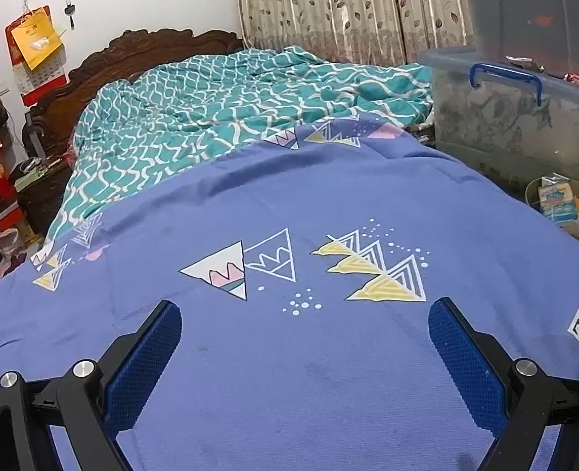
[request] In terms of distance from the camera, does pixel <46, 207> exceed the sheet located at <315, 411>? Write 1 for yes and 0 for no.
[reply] 1
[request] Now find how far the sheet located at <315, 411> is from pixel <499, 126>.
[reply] 587 mm.
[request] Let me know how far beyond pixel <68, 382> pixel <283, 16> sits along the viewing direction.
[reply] 1555 mm.
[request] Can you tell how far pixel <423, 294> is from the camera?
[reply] 275 mm.
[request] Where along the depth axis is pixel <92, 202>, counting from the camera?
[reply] 634 mm.
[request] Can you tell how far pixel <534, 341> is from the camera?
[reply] 198 mm.
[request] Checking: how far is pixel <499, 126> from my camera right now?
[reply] 481 mm.
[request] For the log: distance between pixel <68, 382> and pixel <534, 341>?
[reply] 307 mm.
